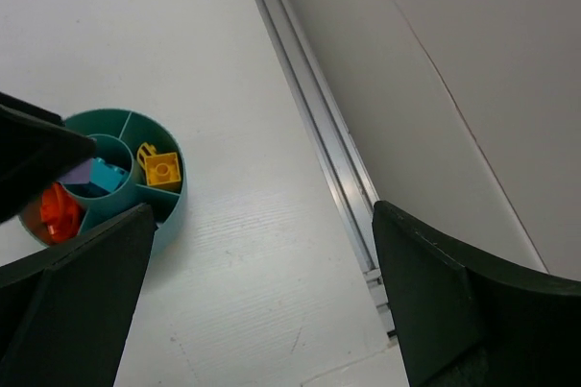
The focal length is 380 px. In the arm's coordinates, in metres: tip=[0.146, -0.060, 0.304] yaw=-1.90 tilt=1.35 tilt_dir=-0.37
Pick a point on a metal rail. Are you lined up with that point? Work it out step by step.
Metal rail: pixel (302, 111)
Spot straight below the gripper: (232, 303)
Gap right in the image ≈ 0.089 m
Gap up in the image ≈ 0.261 m
Image right, in the arm's axes = (cos(yaw), sin(yaw)) = (cos(-1.90), sin(-1.90)) = (-0.323, -0.946)
Image up, in the arm's axes = (-sin(yaw), cos(yaw)) = (0.946, -0.323)
Move = gap right * image right + gap up * image up = 0.089 * (-0.323, -0.946) + 0.261 * (0.946, -0.323) = (0.218, -0.168) m
Goal = tip + move = (0.146, -0.060) + (0.218, -0.168) = (0.364, -0.228) m
Distance to move = sqrt(0.218^2 + (-0.168)^2) = 0.275 m
Lined up (within 0.02 m)? 0.275 >= 0.02, so no
